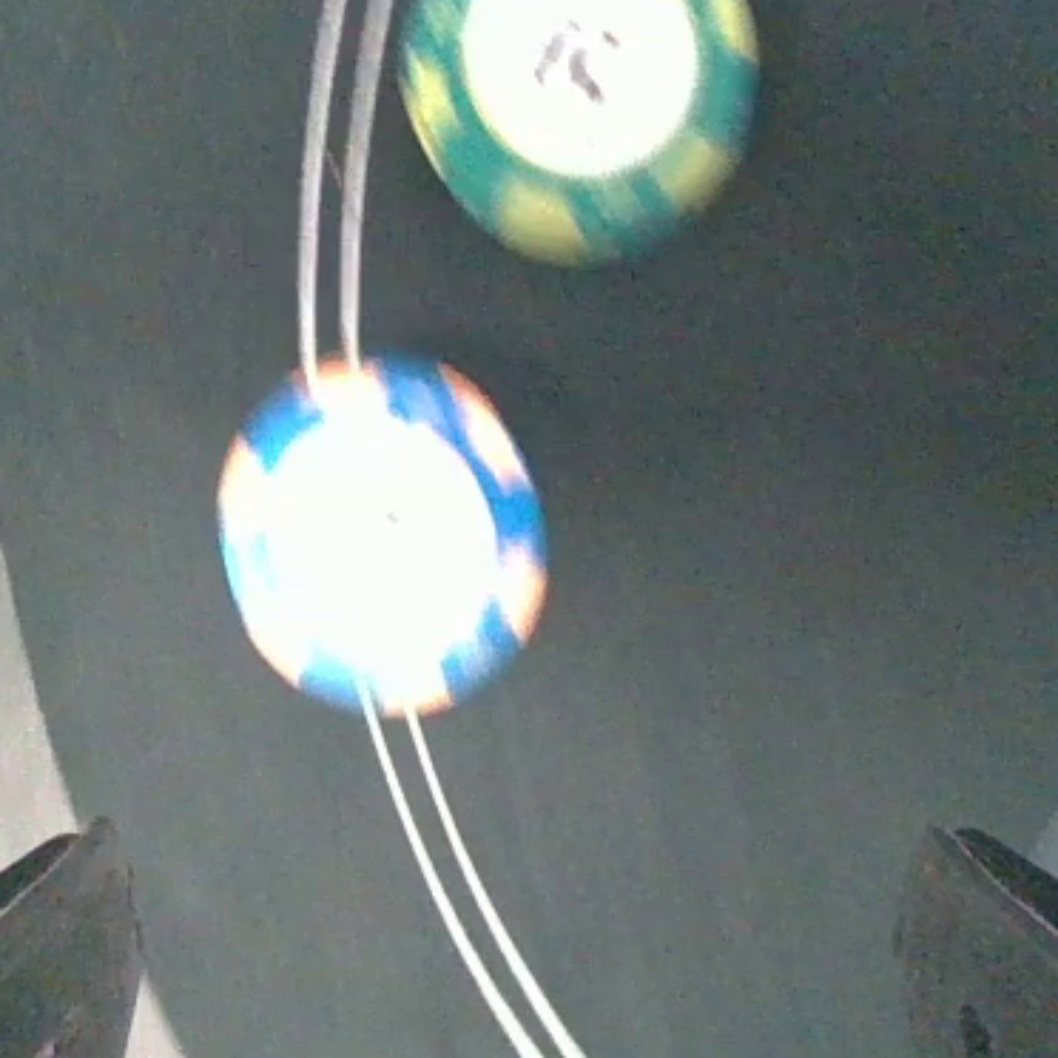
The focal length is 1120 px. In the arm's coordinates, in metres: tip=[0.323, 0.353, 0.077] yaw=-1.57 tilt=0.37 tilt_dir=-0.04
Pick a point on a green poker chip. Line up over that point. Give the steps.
Green poker chip: at (578, 55)
Where the gripper would land: (512, 709)
Gap right in the picture: about 0.009 m
Gap up in the picture: about 0.082 m
Picture right, in the arm's axes = (cos(yaw), sin(yaw)) = (cos(-1.57), sin(-1.57)) = (0.001, -1.000)
Picture up, in the arm's axes = (-sin(yaw), cos(yaw)) = (1.000, 0.001)
Move = gap right * picture right + gap up * picture up = 0.009 * (0.001, -1.000) + 0.082 * (1.000, 0.001) = (0.082, -0.009) m
Goal = tip + move = (0.323, 0.353) + (0.082, -0.009) = (0.405, 0.344) m
Length of the move = sqrt(0.082^2 + (-0.009)^2) = 0.082 m
Lined up before moving (within 0.02 m)? 0.082 >= 0.02, so no
